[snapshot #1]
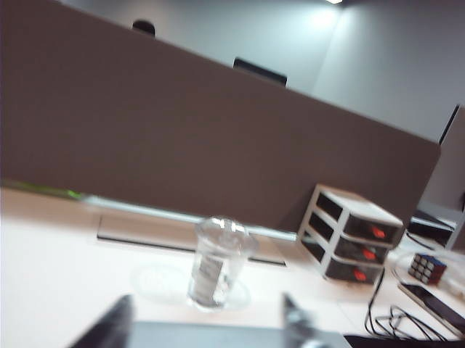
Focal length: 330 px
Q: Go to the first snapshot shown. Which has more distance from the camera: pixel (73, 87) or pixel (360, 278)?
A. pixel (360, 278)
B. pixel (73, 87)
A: A.
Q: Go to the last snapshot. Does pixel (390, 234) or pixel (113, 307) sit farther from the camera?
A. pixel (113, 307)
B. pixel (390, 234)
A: B.
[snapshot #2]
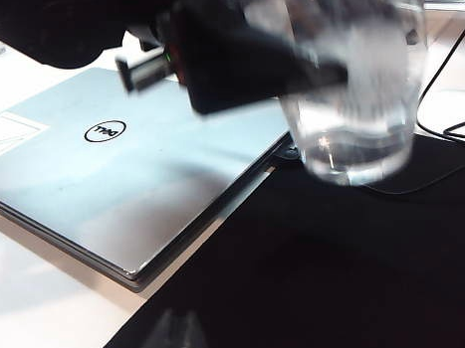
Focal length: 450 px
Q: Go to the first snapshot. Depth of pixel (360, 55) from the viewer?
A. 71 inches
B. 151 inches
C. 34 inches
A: B.
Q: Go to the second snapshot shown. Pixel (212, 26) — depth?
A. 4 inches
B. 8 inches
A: B.
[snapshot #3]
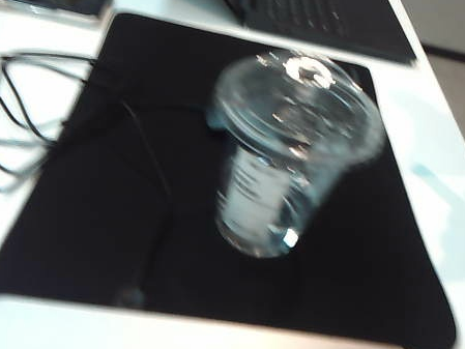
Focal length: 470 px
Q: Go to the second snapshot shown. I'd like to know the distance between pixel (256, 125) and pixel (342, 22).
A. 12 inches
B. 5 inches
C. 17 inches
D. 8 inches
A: D.
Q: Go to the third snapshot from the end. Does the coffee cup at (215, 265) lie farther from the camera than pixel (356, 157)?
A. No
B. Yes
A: A.
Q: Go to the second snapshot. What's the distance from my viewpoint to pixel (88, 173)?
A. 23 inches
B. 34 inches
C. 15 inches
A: C.
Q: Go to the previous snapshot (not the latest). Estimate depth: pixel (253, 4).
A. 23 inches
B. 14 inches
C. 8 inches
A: C.
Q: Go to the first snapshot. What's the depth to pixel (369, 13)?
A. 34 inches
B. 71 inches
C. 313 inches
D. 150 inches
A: D.
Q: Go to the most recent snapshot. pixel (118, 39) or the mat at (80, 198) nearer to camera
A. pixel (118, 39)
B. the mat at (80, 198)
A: B.
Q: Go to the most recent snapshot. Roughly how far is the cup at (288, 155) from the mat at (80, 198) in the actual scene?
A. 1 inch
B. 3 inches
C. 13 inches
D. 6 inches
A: D.
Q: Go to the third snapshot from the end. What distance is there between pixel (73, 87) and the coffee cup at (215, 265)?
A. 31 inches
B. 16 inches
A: B.
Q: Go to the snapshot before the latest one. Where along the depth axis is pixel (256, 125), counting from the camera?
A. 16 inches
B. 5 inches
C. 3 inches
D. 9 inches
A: A.
